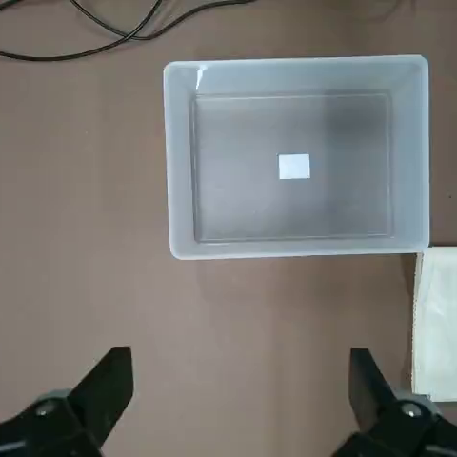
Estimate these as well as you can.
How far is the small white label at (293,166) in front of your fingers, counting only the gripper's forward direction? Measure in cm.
41.6 cm

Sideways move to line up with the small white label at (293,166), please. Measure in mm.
right by 48 mm

